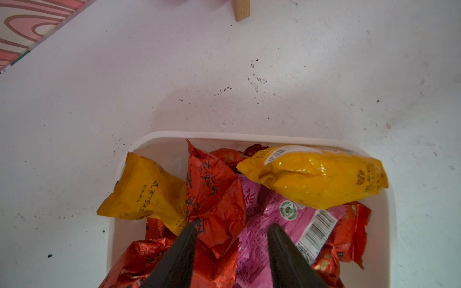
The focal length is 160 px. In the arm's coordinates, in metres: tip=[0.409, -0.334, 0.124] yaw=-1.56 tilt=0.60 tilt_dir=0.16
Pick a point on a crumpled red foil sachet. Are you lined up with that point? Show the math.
Crumpled red foil sachet: at (214, 195)
Spot straight below the gripper: (234, 218)
Offset right in the picture ~ -0.016 m
Offset up in the picture ~ 0.015 m
Picture right, in the arm's axes = (cos(yaw), sin(yaw)) = (cos(-1.56), sin(-1.56)) = (0.011, -1.000)
Picture up, in the arm's axes = (-sin(yaw), cos(yaw)) = (1.000, 0.011)
Move = offset right * picture right + offset up * picture up = -0.016 * (0.011, -1.000) + 0.015 * (1.000, 0.011) = (0.015, 0.016) m
New position = tip + move = (0.409, -0.334) + (0.015, 0.016) = (0.424, -0.318) m
Distance to move = sqrt(0.015**2 + 0.016**2) = 0.022 m
Lined up (within 0.02 m)? 0.022 >= 0.02, so no
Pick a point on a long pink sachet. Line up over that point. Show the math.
Long pink sachet: at (290, 216)
Spot straight below the gripper: (234, 218)
Offset right in the picture ~ 0.043 m
Offset up in the picture ~ -0.001 m
Picture right, in the arm's axes = (cos(yaw), sin(yaw)) = (cos(-1.56), sin(-1.56)) = (0.011, -1.000)
Picture up, in the arm's axes = (-sin(yaw), cos(yaw)) = (1.000, 0.011)
Move = offset right * picture right + offset up * picture up = 0.043 * (0.011, -1.000) + (-0.001) * (1.000, 0.011) = (-0.001, -0.043) m
New position = tip + move = (0.409, -0.334) + (-0.001, -0.043) = (0.408, -0.377) m
Distance to move = sqrt((-0.001)**2 + (-0.043)**2) = 0.043 m
Lined up to begin with (within 0.02 m)? 0.043 >= 0.02, so no
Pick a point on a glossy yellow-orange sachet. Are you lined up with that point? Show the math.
Glossy yellow-orange sachet: at (312, 179)
Spot straight below the gripper: (234, 218)
Offset right in the picture ~ 0.049 m
Offset up in the picture ~ 0.029 m
Picture right, in the arm's axes = (cos(yaw), sin(yaw)) = (cos(-1.56), sin(-1.56)) = (0.011, -1.000)
Picture up, in the arm's axes = (-sin(yaw), cos(yaw)) = (1.000, 0.011)
Move = offset right * picture right + offset up * picture up = 0.049 * (0.011, -1.000) + 0.029 * (1.000, 0.011) = (0.030, -0.049) m
New position = tip + move = (0.409, -0.334) + (0.030, -0.049) = (0.439, -0.383) m
Distance to move = sqrt(0.030**2 + (-0.049)**2) = 0.057 m
Lined up (within 0.02 m)? 0.057 >= 0.02, so no
